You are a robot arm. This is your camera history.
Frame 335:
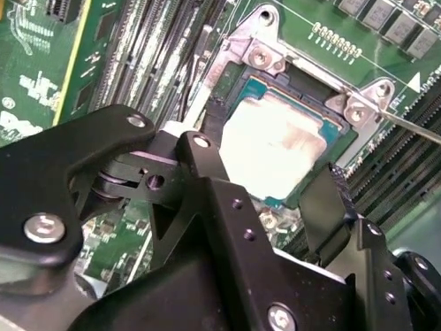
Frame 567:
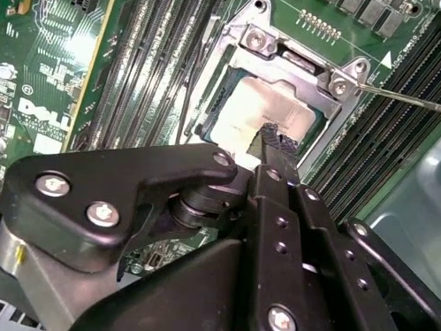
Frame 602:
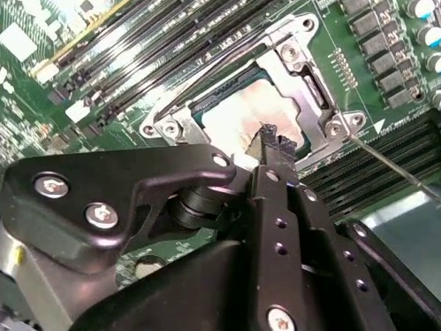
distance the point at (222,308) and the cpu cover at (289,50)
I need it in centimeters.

12.6

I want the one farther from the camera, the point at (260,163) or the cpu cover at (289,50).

cpu cover at (289,50)

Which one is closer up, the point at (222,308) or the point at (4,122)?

point at (222,308)

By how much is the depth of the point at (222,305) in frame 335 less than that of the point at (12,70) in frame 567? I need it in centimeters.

10.8

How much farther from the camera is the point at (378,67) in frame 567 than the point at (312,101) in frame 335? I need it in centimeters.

2.2

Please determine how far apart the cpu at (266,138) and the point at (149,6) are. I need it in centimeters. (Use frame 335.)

6.8

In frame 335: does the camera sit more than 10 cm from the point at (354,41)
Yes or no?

yes

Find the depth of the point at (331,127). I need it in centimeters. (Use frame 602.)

17.6

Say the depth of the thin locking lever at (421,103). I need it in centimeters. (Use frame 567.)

12.6

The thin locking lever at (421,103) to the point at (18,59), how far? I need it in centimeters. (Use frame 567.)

17.8

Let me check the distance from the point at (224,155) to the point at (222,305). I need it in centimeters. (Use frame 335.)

9.6

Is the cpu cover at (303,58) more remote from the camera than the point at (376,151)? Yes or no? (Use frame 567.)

no

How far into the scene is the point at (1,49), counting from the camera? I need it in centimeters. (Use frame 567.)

16.9

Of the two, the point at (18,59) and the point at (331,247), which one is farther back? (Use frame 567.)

point at (18,59)

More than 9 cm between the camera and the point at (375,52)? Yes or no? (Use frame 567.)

yes

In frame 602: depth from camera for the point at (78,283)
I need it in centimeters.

6.9

